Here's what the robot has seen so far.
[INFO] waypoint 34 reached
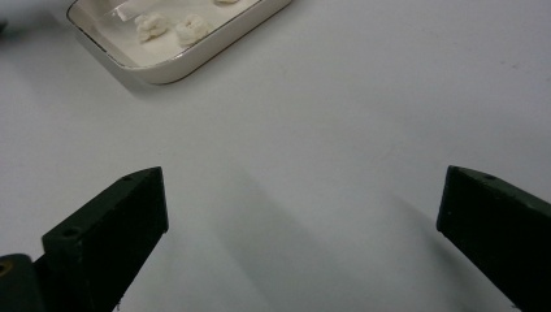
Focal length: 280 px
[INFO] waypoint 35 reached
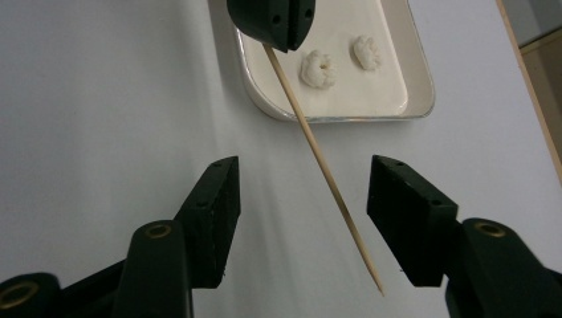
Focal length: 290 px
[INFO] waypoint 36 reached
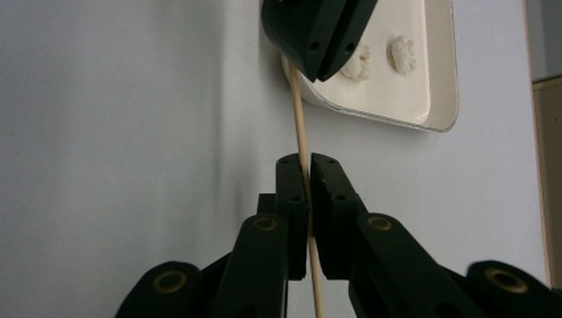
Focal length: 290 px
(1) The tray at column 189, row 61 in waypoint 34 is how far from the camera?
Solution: That's 6.6 inches.
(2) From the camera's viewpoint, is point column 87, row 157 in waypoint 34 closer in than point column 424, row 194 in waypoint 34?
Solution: Nope
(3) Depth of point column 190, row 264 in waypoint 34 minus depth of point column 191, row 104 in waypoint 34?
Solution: Depth difference is -2.1 inches.
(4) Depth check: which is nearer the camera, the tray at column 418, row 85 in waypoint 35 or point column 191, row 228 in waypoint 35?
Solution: Point column 191, row 228 in waypoint 35 is the nearer one.
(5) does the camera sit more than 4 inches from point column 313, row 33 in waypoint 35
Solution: Yep
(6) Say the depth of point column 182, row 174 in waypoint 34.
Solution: It's roughly 5.3 inches from the lens.
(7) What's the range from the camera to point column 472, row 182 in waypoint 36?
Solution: Maybe 9.8 inches.
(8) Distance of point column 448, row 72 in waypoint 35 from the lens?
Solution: Depth: 10.3 inches.
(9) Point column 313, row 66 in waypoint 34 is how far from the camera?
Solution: Maybe 6.4 inches.
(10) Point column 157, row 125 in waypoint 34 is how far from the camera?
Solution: Point column 157, row 125 in waypoint 34 sits about 6.2 inches away.
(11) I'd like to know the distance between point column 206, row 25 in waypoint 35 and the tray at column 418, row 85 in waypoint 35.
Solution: Roughly 6.1 inches.
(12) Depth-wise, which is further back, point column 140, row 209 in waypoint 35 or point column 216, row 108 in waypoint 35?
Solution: Looks like point column 216, row 108 in waypoint 35.
